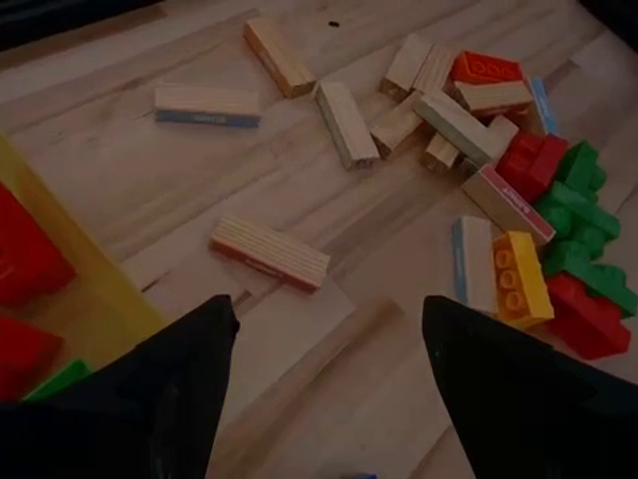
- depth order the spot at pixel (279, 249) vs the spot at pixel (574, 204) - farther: The spot at pixel (574, 204)
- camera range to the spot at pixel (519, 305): 11.8 inches
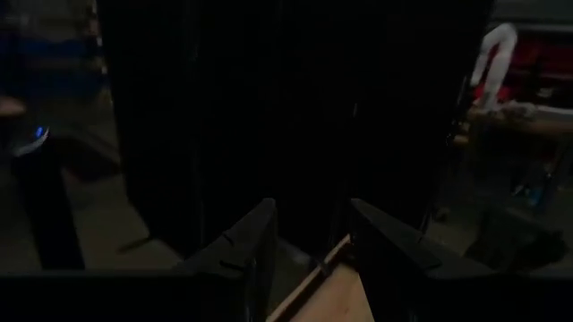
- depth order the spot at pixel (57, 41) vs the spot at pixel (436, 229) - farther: The spot at pixel (57, 41)
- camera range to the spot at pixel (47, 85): 152.6 inches
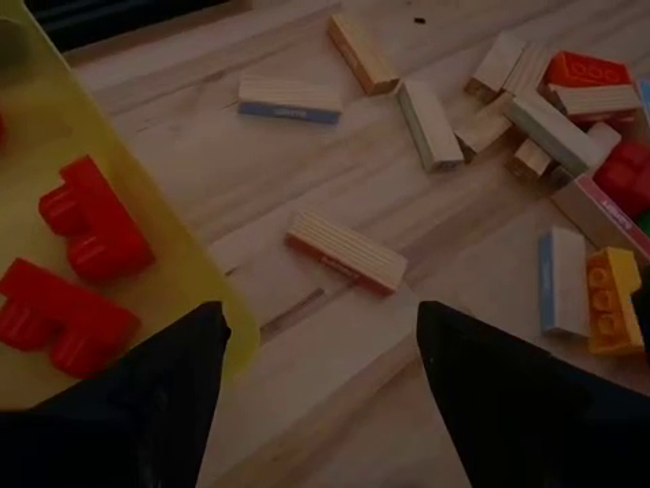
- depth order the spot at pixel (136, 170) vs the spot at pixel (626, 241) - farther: The spot at pixel (626, 241)
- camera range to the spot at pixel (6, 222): 9.3 inches
